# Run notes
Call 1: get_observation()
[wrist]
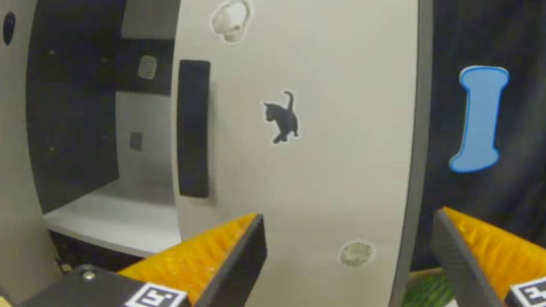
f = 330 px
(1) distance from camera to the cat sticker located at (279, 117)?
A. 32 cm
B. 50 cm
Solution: A
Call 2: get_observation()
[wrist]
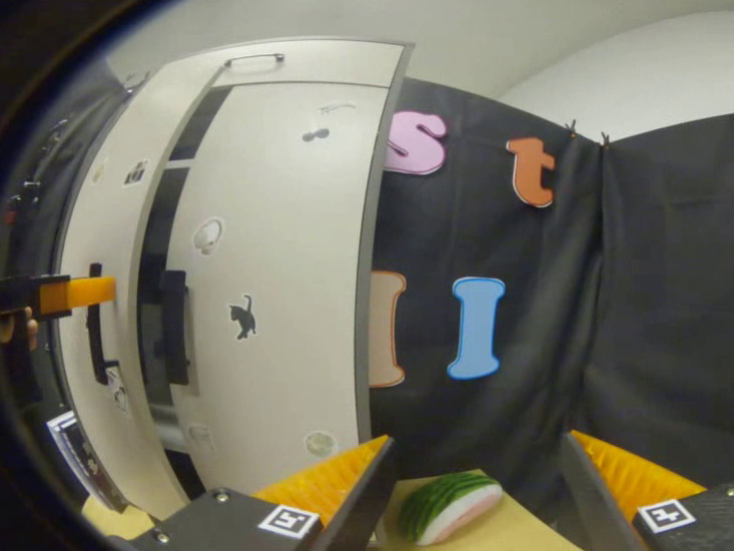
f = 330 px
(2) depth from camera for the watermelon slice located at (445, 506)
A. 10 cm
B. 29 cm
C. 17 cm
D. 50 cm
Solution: D
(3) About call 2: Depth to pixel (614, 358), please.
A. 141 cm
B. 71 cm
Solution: B
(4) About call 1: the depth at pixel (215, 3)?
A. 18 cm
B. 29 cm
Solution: B
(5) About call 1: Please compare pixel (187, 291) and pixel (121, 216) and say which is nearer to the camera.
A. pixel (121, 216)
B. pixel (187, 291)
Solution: B
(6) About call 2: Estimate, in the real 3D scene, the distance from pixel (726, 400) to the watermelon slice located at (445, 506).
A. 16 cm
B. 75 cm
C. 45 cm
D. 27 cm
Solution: B
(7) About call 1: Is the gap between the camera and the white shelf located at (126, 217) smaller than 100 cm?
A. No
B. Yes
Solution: B
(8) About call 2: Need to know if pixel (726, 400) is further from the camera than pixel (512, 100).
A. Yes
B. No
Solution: B
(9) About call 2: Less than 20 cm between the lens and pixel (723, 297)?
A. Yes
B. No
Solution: B
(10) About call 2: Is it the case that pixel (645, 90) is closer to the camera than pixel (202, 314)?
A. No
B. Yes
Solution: A
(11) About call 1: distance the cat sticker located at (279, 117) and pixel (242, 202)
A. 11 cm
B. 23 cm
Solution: A
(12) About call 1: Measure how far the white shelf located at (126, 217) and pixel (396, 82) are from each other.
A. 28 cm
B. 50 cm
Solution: B
